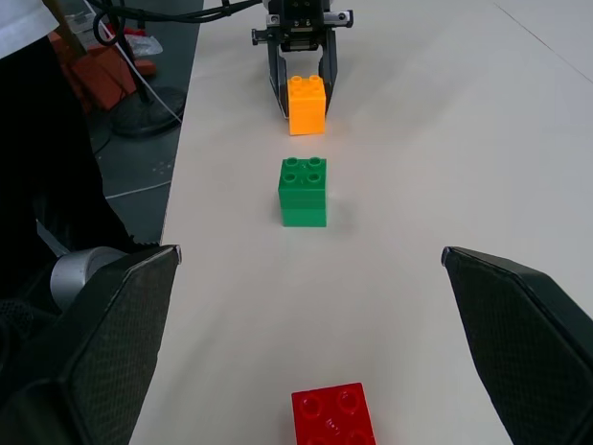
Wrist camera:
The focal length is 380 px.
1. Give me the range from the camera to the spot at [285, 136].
Roughly 13.5 inches.
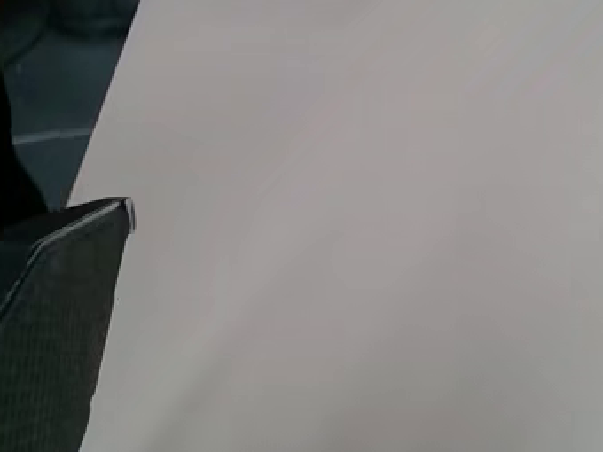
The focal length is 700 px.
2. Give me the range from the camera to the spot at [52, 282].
Roughly 3.0 inches.
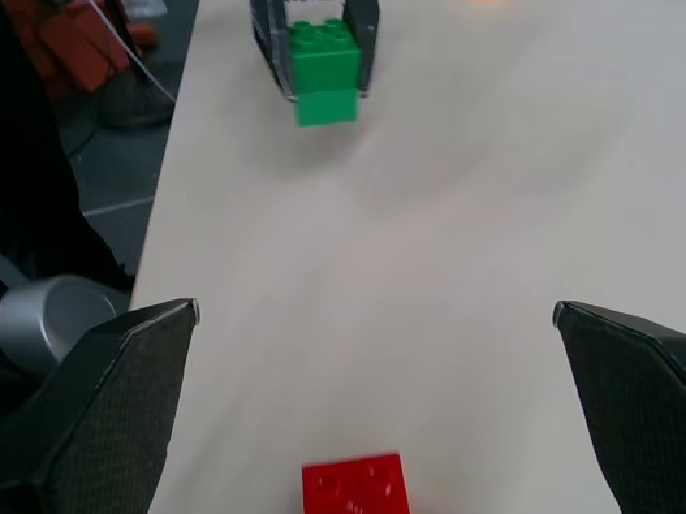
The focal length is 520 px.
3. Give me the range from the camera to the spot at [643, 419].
Roughly 2.8 inches.
